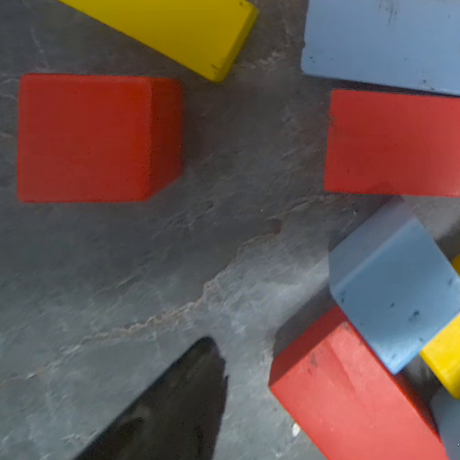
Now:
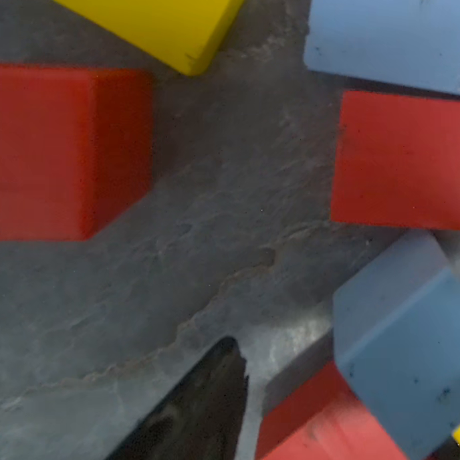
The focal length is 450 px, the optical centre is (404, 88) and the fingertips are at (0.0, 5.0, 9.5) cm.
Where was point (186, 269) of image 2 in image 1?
[210, 238]
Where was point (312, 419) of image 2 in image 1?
[314, 349]
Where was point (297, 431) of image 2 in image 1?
[303, 359]
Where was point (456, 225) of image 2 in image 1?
[423, 192]
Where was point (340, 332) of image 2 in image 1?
[334, 279]
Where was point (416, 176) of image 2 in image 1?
[390, 153]
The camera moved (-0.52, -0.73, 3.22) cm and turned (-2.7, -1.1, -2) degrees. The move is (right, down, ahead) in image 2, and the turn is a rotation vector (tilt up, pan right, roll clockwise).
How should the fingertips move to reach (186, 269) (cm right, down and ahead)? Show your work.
Same point in image 1: (210, 238)
Lens distortion: small
Corrected for the turn = (210, 238) rotated by (2.7, 1.1, 2) degrees = (218, 207)
Disparity in y = 207 - 269 = -62 px
Pixels from centre = 207 - 88 = 119 px
Depth = (focal length * move down - pixels from centre * move ahead) / disparity = (450 * (-0.73) - 119 * 3.22) / (-62) = (-328.5 - 383.18) / (-62) = -711.68 / (-62) = 11.5 cm
Right of the camera: about -5.6 cm
Down from the camera: about 4.3 cm
From the fingertips = (right, down, depth) - fingertips = (-5.6, 4.3, 11.5) - (0.0, 5.0, 9.5) = (-5.6, -0.7, 2.0) cm
Is that point where the fingertips would close? no
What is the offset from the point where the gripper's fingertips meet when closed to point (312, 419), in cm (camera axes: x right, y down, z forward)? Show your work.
Same point in image 1: (314, 349)
Lens distortion: small
Corrected for the turn = (314, 349) rotated by (2.7, 1.1, 2) degrees = (317, 317)
Disparity in y = 317 - 419 = -102 px
Pixels from centre = 317 - 88 = 229 px
Depth = (focal length * move down - pixels from centre * move ahead) / disparity = (450 * (-0.73) - 229 * 3.22) / (-102) = (-328.5 - 737.38) / (-102) = -1065.88 / (-102) = 10.4 cm
Right of the camera: about -2.1 cm
Down from the camera: about 7.2 cm
From the fingertips = (right, down, depth) - fingertips = (-2.1, 7.2, 10.4) - (0.0, 5.0, 9.5) = (-2.1, 2.2, 0.9) cm
Is that point where the fingertips would close? no
